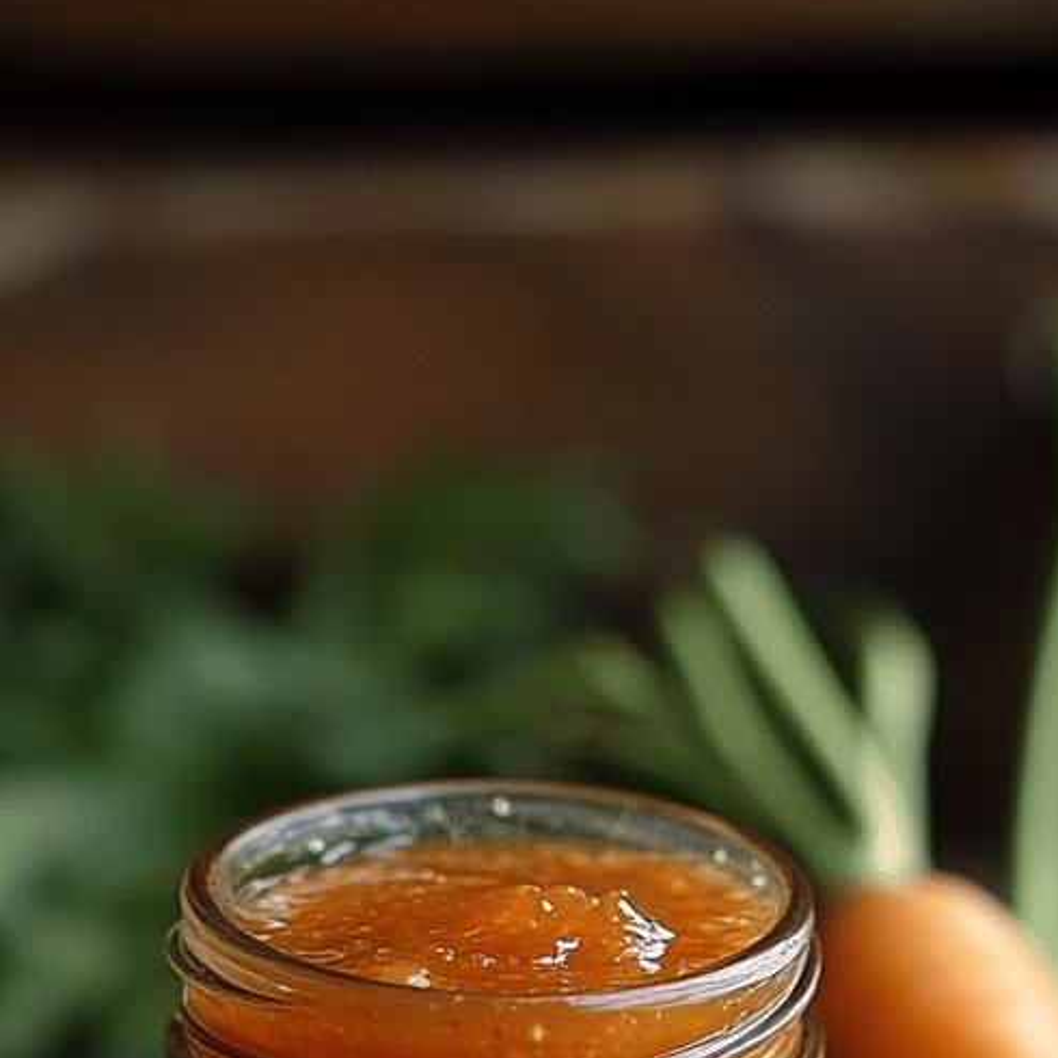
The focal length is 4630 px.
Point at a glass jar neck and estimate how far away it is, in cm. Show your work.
Location: (491, 1031)
Edge pixels: (178, 968), (810, 989)
Size in pixels = √((810 - 178)² + (989 - 968)²) = 632 px
True size ≈ 6.1 cm
Depth = focal length × true size / size in pixels = 4630 × 6.1 / 632 = 44.7 cm
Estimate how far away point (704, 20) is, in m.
0.722
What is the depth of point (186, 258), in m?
0.704
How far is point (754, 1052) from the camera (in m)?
0.452
